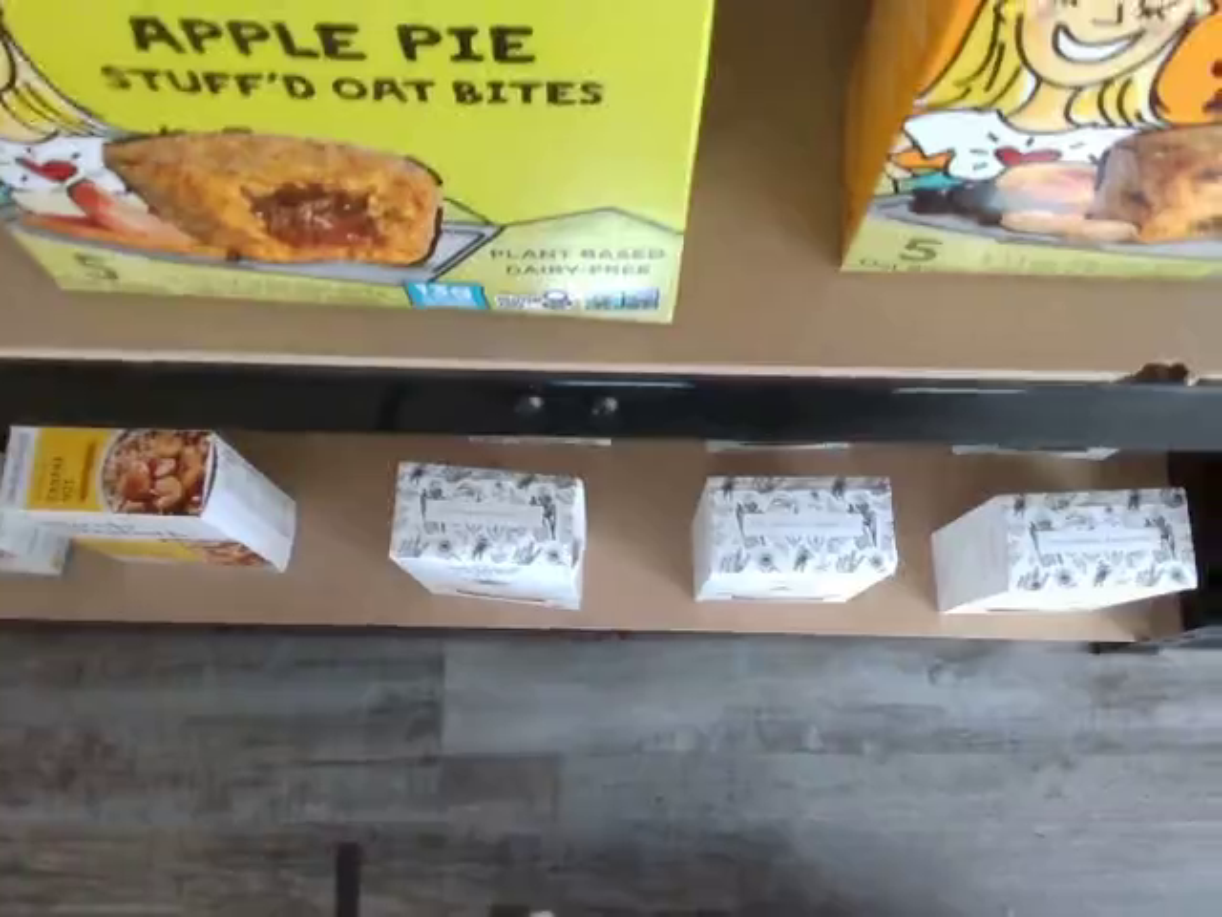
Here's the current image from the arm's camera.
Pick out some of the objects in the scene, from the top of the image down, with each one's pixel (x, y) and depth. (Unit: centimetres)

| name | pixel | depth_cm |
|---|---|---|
| yellow and white box | [995, 136] | 23.1 |
| yellow and white box | [468, 155] | 22.1 |
| yellow and white box | [161, 495] | 74.0 |
| white floral box | [464, 532] | 75.5 |
| white floral box | [776, 539] | 75.3 |
| yellow and white box | [25, 547] | 87.1 |
| white floral box | [1081, 551] | 74.9 |

